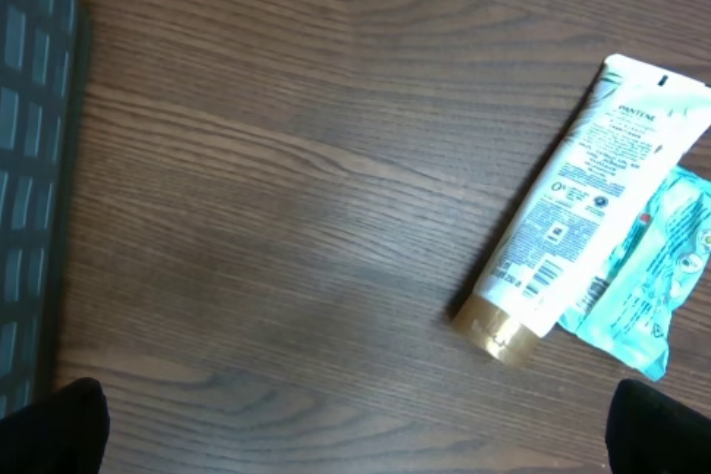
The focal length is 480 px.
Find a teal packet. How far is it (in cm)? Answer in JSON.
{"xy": [694, 220], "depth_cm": 28.1}
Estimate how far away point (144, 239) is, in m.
0.307
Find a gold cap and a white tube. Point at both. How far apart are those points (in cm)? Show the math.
Gold cap: at (488, 326), depth ≈ 27.5 cm
White tube: at (651, 109), depth ≈ 28.9 cm
Difference across the image ≈ 16.7 cm
Depth difference = 28.9 − 27.5 = 1.4 cm
Distance = √(difference across the image² + depth difference²) = √(16.7² + 1.4²) = 16.8 cm
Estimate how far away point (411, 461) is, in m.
0.313
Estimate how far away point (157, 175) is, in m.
0.308
